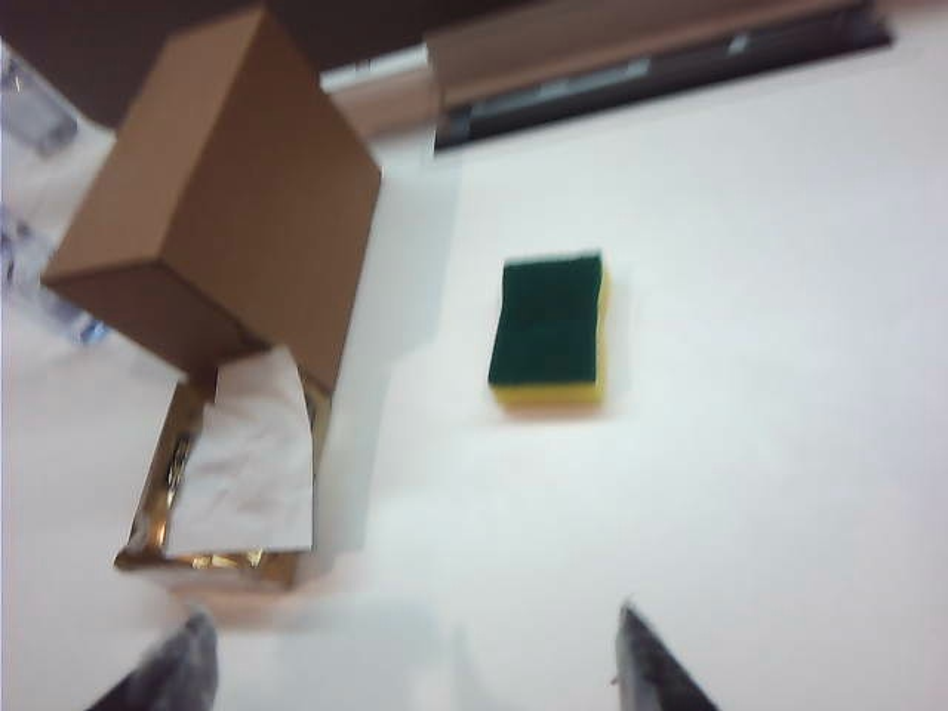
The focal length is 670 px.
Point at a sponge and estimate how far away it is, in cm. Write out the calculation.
Location: (548, 348)
Edge pixels: (497, 327), (601, 329)
Size in the image = √((601 − 497)² + (329 − 327)²) = 104 px
Real size ≈ 6.9 cm
Depth = focal length × real size ÷ size in the image = 670 × 6.9 ÷ 104 = 44.5 cm
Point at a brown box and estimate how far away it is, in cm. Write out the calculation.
Location: (218, 233)
Edge pixels: (54, 258), (347, 323)
Size in the image = √((347 − 54)² + (323 − 258)²) = 300 px
Real size ≈ 19.5 cm
Depth = focal length × real size ÷ size in the image = 670 × 19.5 ÷ 300 = 43.5 cm
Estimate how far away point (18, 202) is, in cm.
82.7
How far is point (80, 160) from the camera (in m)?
0.83
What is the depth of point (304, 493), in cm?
41.5
